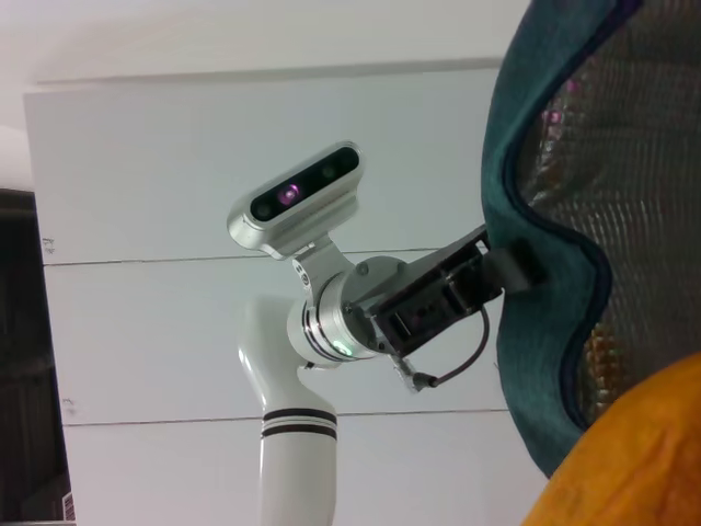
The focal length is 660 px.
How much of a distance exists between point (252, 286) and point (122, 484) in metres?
0.457

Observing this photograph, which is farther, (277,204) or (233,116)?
(233,116)

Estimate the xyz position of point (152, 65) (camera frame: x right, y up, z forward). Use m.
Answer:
(-0.320, 0.311, 1.042)

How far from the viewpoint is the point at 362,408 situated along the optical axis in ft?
4.117

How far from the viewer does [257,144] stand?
3.819ft

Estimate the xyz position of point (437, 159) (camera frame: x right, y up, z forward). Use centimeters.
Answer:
(13.8, 18.4, 115.7)

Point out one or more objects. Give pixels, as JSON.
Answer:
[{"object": "banana", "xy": [641, 459]}]

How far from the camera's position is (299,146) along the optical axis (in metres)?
1.163

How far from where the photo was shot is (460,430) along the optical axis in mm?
1260

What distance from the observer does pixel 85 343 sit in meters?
1.236

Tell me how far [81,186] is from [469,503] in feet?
3.033

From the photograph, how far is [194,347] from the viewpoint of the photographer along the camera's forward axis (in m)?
1.233

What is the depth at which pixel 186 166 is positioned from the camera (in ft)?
3.855

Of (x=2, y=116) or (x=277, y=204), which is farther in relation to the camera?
(x=2, y=116)

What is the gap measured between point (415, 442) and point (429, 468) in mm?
58

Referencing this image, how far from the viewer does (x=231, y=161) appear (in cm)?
117.1

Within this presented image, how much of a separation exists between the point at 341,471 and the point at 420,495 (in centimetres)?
15.8
